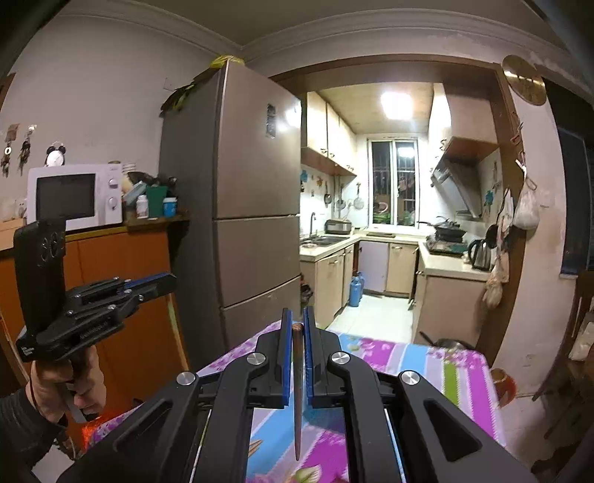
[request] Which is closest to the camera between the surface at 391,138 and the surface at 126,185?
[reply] the surface at 126,185
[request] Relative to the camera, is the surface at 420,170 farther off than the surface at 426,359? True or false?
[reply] true
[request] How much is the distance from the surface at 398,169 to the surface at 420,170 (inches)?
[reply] Best guess: 13.2 in.
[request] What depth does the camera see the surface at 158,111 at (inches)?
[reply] 38.3 in or so.
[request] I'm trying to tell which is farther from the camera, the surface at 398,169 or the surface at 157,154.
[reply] The more distant is the surface at 398,169.
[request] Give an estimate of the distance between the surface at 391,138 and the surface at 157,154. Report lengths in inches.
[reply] About 121.0 in.
